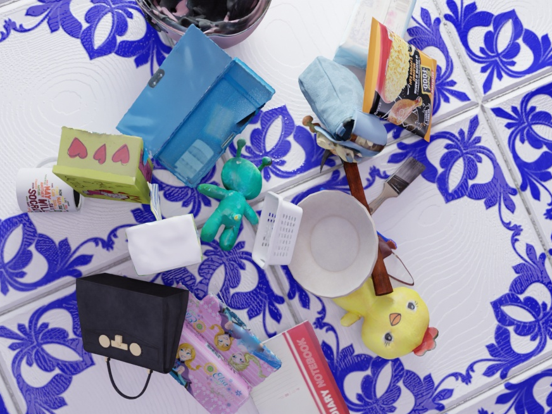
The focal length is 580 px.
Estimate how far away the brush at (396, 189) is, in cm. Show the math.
Opposite edges: (418, 161), (369, 211)
Real size across the view ≈ 13.3 cm
Apparent size = √((418 − 369)² + (211 − 161)²) = 70 px
Distance = focal length × real size / apparent size = 580 × 13.3 / 70 = 110.2 cm
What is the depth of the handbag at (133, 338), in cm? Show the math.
Opposite edges: (130, 277), (130, 400)
Real size across the view ≈ 20.4 cm
Apparent size = 400 − 277 = 123 px
Distance = focal length × real size / apparent size = 580 × 20.4 / 123 = 96.2 cm
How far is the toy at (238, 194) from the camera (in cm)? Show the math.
Opposite edges: (270, 158), (200, 239)
Real size across the view ≈ 18.7 cm
Apparent size = √((270 − 200)² + (239 − 158)²) = 107 px
Distance = focal length × real size / apparent size = 580 × 18.7 / 107 = 101.4 cm
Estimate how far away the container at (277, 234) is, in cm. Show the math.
Opposite edges: (281, 196), (264, 269)
Real size across the view ≈ 13.1 cm
Apparent size = √((281 − 264)² + (269 − 196)²) = 75 px
Distance = focal length × real size / apparent size = 580 × 13.1 / 75 = 101.3 cm
